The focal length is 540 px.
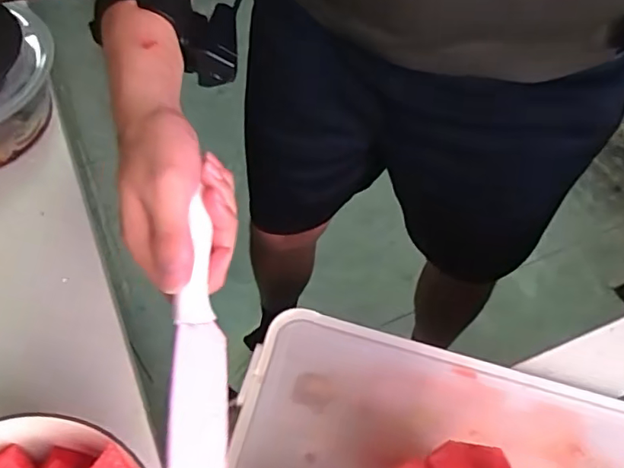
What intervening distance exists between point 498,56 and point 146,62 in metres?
0.267

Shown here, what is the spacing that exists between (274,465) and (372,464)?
0.253ft

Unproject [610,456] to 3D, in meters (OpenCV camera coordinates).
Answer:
(0.231, 0.173, 0.442)

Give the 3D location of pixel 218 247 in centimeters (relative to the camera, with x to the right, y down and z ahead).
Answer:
(-6.2, 0.9, 34.4)

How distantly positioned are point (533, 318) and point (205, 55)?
134.2cm

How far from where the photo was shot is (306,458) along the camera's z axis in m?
0.426

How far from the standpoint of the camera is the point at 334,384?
18.08 inches

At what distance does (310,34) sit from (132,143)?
0.425 metres

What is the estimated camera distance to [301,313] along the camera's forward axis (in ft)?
1.608

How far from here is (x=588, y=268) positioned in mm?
1563

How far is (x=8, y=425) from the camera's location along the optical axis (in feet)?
1.142

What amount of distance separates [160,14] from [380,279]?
52.51 inches

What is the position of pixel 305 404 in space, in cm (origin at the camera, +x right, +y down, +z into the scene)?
(-0.7, 14.1, 44.8)

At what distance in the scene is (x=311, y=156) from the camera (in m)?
0.742

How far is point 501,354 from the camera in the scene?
1461mm

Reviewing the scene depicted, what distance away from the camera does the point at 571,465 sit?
0.438m

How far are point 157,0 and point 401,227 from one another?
1.378 meters

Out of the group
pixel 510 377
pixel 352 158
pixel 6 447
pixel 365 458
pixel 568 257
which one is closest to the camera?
pixel 6 447

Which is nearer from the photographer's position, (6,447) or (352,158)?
(6,447)

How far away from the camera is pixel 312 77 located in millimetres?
709

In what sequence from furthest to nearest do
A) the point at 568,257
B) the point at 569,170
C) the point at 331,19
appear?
the point at 568,257 → the point at 569,170 → the point at 331,19

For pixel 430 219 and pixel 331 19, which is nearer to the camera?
pixel 331 19
